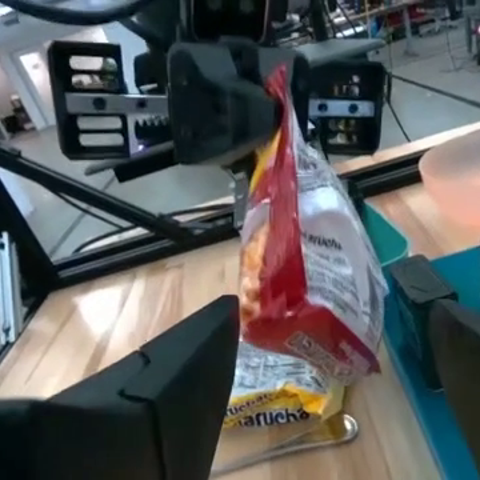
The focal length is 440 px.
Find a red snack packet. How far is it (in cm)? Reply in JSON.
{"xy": [312, 280], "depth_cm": 13.0}
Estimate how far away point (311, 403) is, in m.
0.294
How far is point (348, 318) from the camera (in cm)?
13.4
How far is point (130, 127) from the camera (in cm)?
22.9
